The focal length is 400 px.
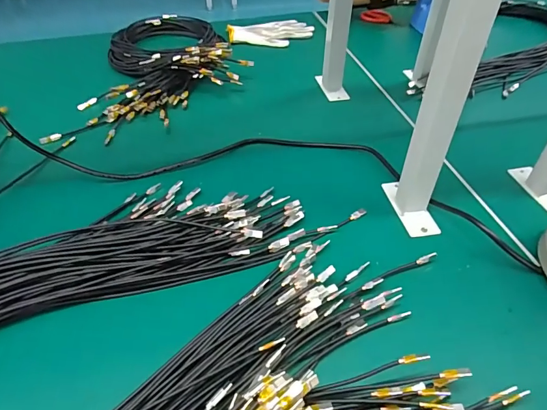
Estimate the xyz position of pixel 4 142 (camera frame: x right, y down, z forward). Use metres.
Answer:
(-0.443, -0.102, 0.654)

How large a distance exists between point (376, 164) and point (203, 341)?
0.35 meters

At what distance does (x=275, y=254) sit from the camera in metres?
0.46

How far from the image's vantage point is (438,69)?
38.5cm

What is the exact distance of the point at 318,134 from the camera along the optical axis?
69.5cm

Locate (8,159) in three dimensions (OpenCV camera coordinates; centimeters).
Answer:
(-41.5, -7.1, 62.2)

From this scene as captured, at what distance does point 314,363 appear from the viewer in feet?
1.19

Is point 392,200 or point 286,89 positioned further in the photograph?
point 286,89

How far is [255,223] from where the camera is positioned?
1.584 feet

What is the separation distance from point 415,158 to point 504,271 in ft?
0.51

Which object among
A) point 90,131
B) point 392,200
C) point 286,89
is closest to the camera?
point 392,200

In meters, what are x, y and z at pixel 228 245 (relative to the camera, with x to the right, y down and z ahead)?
(-0.052, 0.047, 0.459)

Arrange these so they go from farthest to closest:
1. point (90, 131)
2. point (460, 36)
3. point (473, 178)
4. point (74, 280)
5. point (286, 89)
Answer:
point (286, 89) → point (90, 131) → point (473, 178) → point (74, 280) → point (460, 36)

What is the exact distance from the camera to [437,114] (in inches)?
15.91

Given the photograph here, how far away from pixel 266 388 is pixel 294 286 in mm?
135

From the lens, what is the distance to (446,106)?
39.5 cm

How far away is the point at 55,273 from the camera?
17.03 inches

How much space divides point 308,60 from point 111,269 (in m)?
0.61

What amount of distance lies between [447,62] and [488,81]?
0.50 m

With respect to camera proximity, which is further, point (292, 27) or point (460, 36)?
point (292, 27)

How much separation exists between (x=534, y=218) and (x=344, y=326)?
298mm

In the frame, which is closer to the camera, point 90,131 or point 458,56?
point 458,56

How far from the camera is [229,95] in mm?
742
